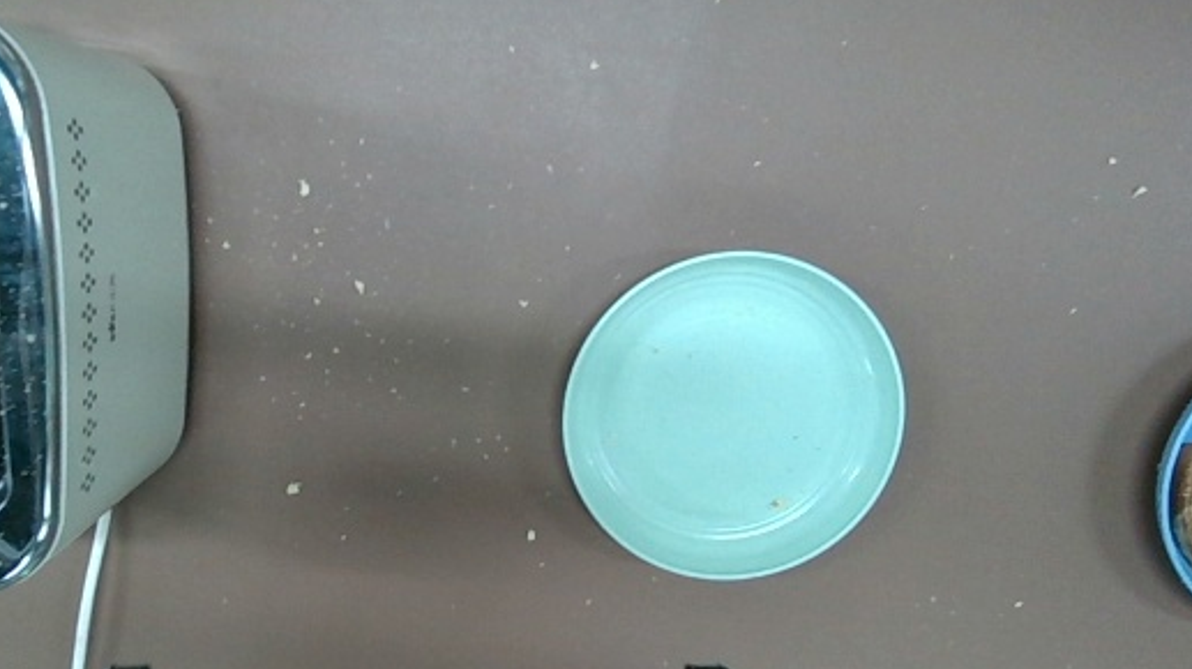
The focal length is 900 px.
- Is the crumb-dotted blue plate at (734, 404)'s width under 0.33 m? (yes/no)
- yes
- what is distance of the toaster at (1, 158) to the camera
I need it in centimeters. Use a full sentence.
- Along the camera's viewing axis, the toaster at (1, 158) is 34.5 cm out.
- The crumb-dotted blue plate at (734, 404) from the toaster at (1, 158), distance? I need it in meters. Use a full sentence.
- A straight line from the crumb-dotted blue plate at (734, 404) to the toaster at (1, 158) would be 0.405 m long.
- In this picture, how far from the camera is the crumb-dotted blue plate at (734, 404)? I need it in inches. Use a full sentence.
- Along the camera's viewing axis, the crumb-dotted blue plate at (734, 404) is 21.2 in out.
